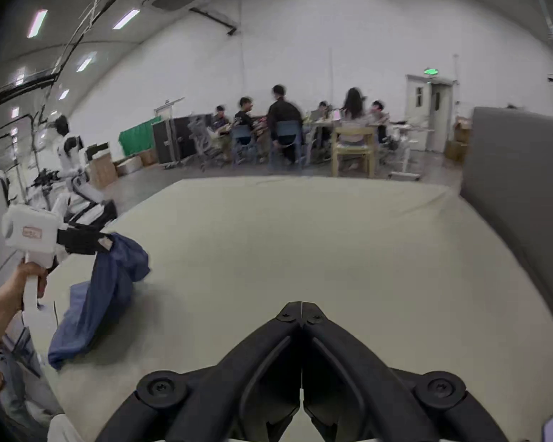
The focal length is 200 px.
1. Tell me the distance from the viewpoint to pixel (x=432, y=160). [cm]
Roughly 384.9 cm
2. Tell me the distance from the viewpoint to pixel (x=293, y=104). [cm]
Roughly 271.4 cm
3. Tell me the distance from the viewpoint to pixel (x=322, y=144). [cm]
Roughly 418.0 cm
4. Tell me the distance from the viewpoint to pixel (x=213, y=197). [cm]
Roughly 110.7 cm
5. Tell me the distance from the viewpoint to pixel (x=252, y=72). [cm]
Roughly 500.2 cm
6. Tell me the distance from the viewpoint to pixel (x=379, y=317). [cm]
Roughly 36.9 cm
